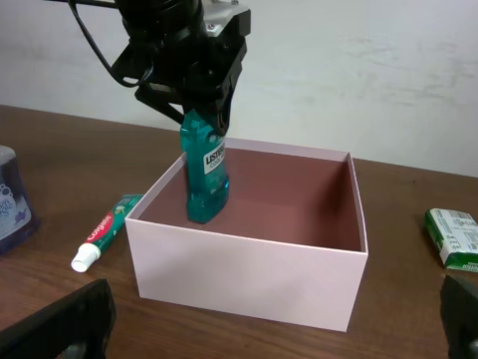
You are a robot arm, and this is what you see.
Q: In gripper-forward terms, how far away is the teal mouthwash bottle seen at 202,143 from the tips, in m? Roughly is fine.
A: That'd be 0.25 m.
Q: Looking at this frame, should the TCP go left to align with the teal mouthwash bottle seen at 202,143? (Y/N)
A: Y
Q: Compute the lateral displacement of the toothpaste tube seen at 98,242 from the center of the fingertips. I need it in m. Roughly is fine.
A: 0.18 m left.
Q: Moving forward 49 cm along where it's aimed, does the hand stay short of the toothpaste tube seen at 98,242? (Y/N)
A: N
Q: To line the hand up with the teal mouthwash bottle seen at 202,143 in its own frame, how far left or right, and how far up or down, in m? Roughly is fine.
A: You'd move 0.07 m left and 0.04 m down.
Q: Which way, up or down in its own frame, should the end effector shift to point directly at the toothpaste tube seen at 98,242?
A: Move down.
